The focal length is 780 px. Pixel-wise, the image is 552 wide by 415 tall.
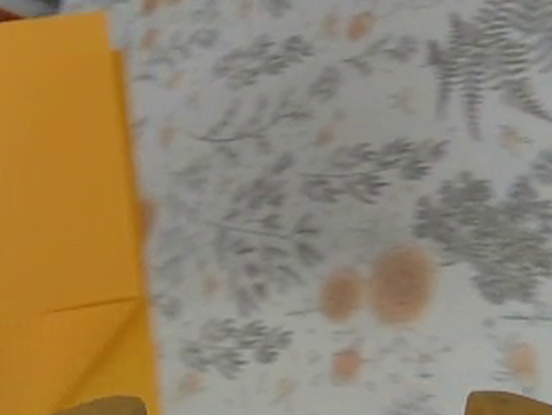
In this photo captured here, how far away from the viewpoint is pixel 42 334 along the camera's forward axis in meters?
0.257

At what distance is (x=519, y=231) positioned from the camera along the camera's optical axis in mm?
359

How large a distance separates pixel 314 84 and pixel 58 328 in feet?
0.907

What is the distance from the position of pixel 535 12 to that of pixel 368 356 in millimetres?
193

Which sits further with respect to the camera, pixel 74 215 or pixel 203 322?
pixel 203 322

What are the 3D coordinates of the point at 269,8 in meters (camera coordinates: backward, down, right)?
(-0.544, -0.140, -0.005)

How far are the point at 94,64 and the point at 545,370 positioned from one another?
8.80 inches

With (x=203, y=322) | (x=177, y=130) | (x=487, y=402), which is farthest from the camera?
(x=177, y=130)

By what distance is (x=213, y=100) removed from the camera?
57.0 cm

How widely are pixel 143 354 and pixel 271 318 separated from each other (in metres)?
0.218

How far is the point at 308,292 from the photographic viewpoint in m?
0.453

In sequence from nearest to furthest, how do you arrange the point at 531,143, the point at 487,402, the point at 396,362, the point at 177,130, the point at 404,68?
the point at 487,402 < the point at 531,143 < the point at 396,362 < the point at 404,68 < the point at 177,130

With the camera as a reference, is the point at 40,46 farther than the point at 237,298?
No

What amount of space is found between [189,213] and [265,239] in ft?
0.292

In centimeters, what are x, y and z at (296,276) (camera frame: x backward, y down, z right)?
(-46.4, 4.0, 1.3)

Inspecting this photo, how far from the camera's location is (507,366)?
350 millimetres

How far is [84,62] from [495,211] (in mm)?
204

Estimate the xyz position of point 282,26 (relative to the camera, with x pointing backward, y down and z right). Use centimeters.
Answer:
(-52.7, -12.3, 0.5)

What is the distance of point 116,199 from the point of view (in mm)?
264

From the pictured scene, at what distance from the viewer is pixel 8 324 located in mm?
257

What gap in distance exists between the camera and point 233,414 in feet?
1.571

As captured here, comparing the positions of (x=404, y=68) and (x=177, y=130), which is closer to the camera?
(x=404, y=68)

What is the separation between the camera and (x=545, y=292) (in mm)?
342
